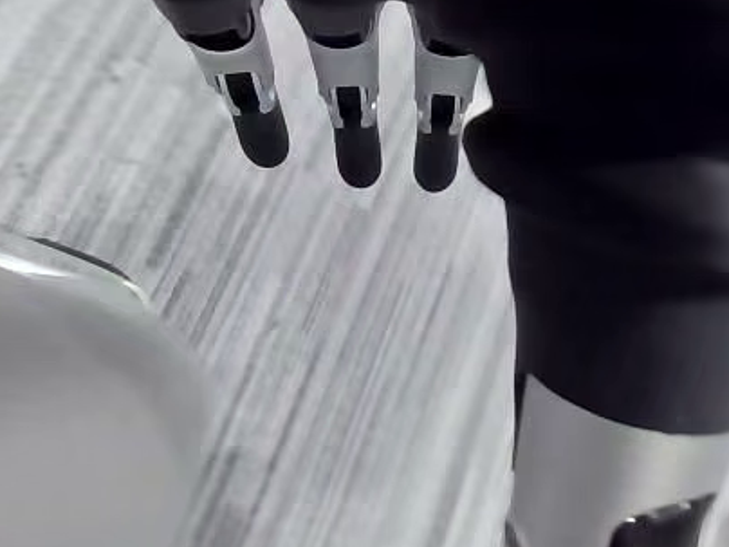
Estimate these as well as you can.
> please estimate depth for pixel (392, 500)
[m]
0.716 meters
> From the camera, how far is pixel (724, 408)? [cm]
7.7 centimeters
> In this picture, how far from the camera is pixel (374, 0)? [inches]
3.2 inches
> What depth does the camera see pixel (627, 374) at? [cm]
7.9 centimeters
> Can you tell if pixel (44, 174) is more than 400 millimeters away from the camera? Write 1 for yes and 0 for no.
1
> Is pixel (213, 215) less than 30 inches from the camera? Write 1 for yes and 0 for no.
1
